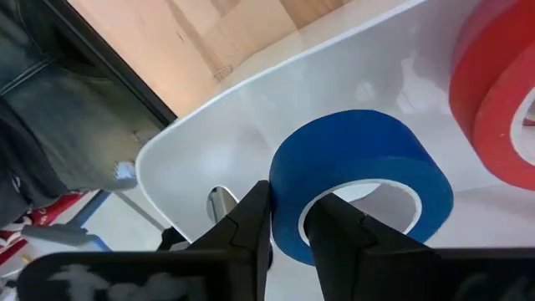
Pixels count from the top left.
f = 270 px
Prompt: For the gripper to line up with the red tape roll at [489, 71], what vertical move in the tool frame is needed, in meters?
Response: Up by 0.049 meters.

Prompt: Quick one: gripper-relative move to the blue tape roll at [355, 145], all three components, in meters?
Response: Right by 0.018 meters, then up by 0.026 meters, then back by 0.014 meters.

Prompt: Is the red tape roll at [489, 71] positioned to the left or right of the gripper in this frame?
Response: Right.

